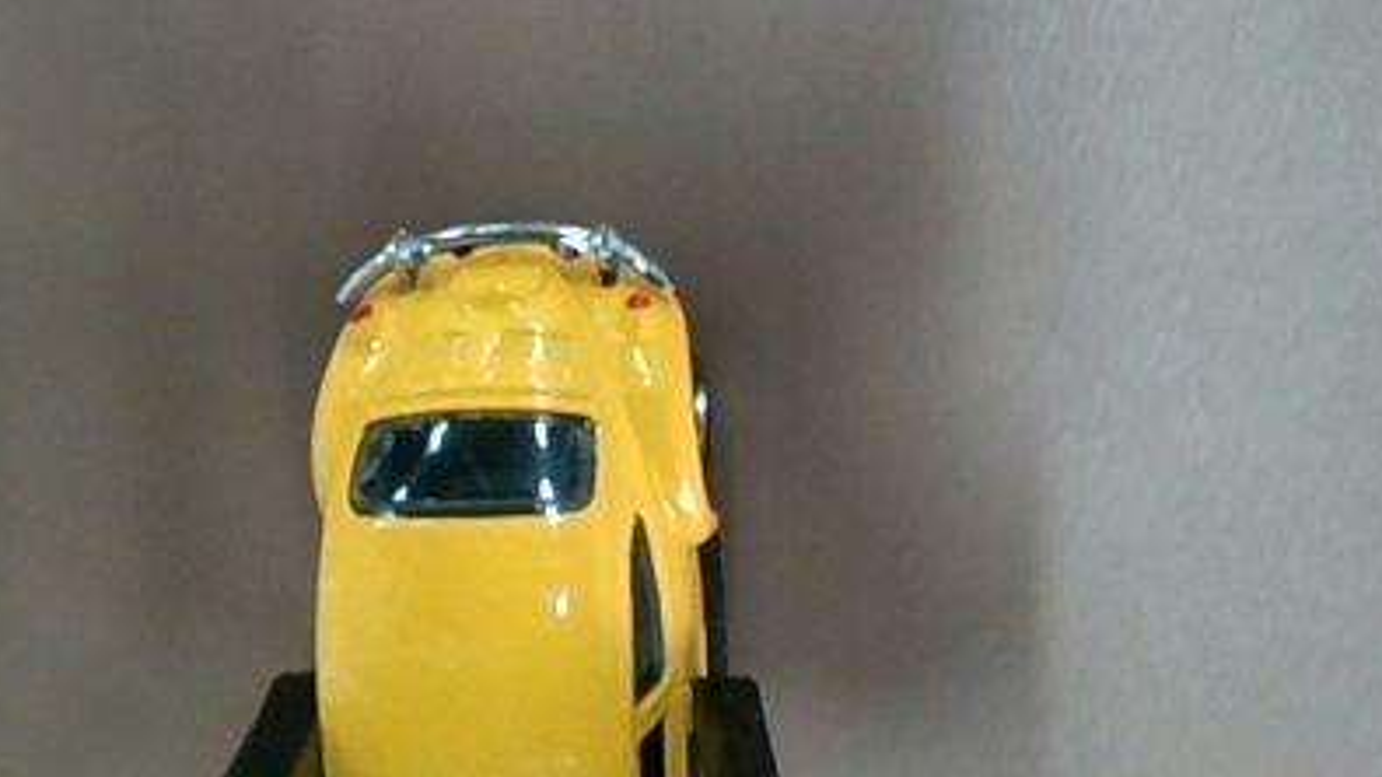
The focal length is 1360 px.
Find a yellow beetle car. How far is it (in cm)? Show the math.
Pixel: (512, 649)
Edge pixels: (316, 642), (708, 642)
Size in the image = 708 - 316 = 392 px
Real size: about 4.3 cm
Distance from the camera = focal length * real size / size in the image = 1360 * 4.3 / 392 = 14.9 cm
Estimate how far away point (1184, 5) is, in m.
0.15
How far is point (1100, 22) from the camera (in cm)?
15.3
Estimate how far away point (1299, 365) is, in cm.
15.4
